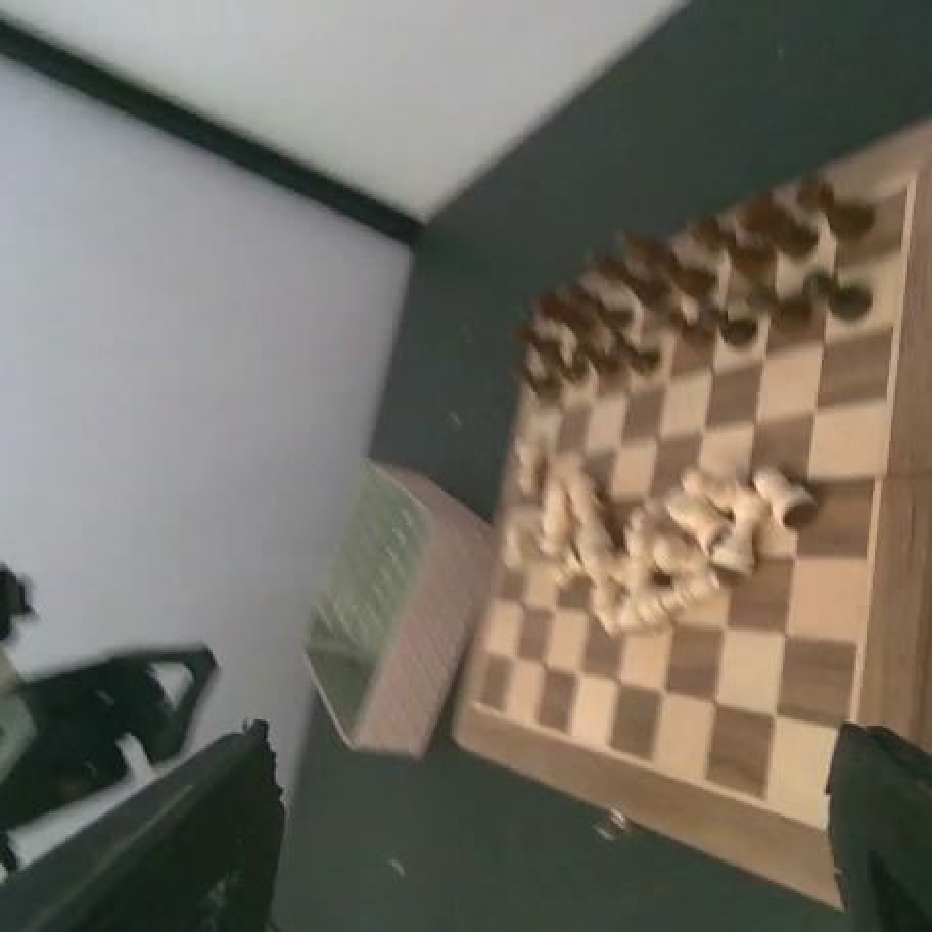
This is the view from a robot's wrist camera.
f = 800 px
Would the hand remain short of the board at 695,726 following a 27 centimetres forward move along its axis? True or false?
False
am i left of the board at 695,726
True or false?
True
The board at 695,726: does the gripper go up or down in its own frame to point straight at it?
Down
